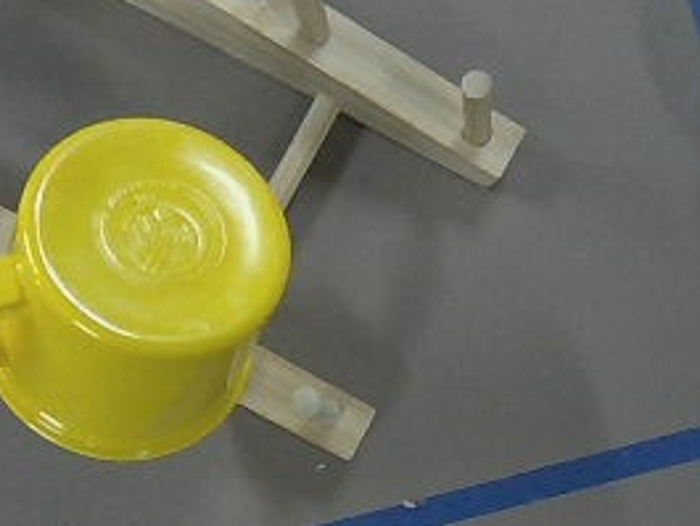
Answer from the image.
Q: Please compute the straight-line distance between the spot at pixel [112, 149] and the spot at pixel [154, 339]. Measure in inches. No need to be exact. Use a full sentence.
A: The distance from the spot at pixel [112, 149] to the spot at pixel [154, 339] is 2 in.
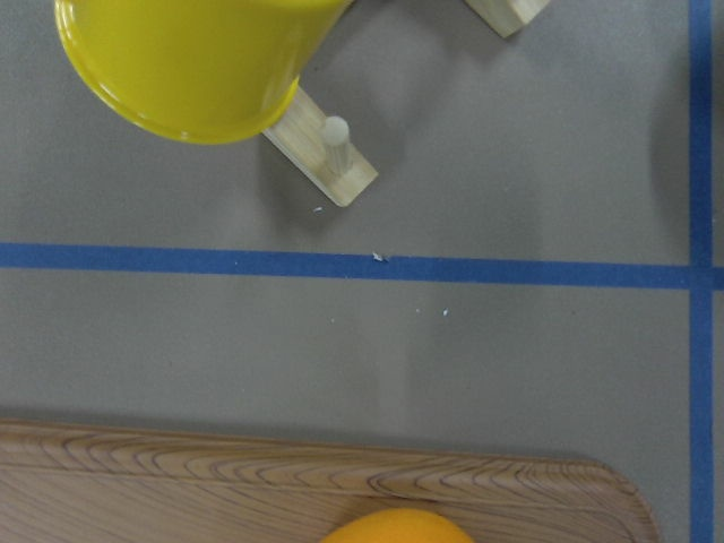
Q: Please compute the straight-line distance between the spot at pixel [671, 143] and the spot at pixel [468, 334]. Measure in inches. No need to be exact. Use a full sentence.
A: The distance from the spot at pixel [671, 143] to the spot at pixel [468, 334] is 5 in.
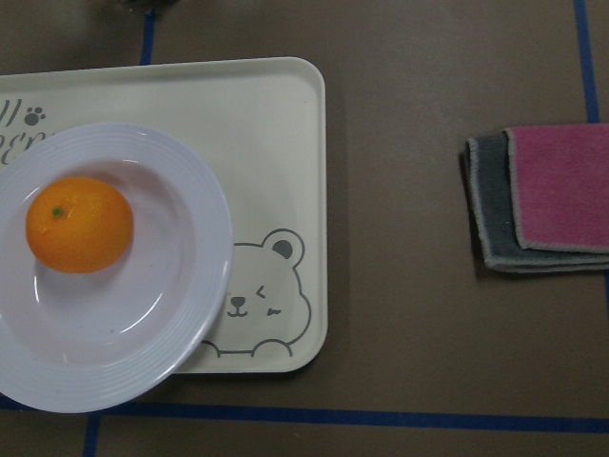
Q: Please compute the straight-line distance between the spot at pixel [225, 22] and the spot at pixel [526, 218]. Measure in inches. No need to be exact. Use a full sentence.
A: The distance from the spot at pixel [225, 22] to the spot at pixel [526, 218] is 13 in.
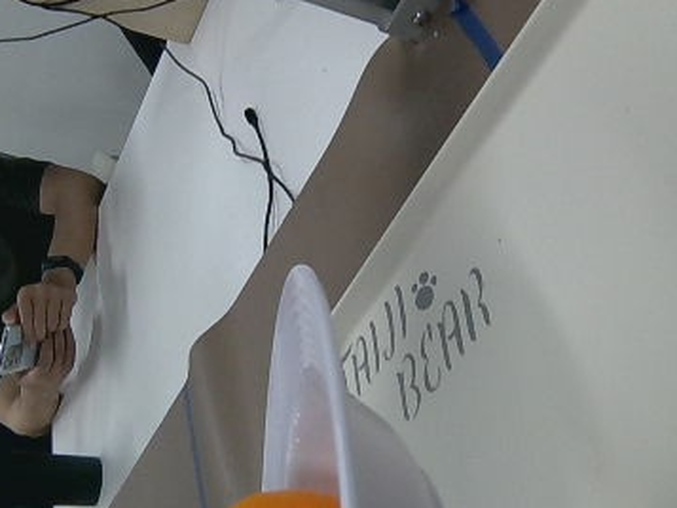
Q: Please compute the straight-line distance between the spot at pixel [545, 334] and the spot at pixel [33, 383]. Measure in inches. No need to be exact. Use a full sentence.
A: The distance from the spot at pixel [545, 334] to the spot at pixel [33, 383] is 46 in.
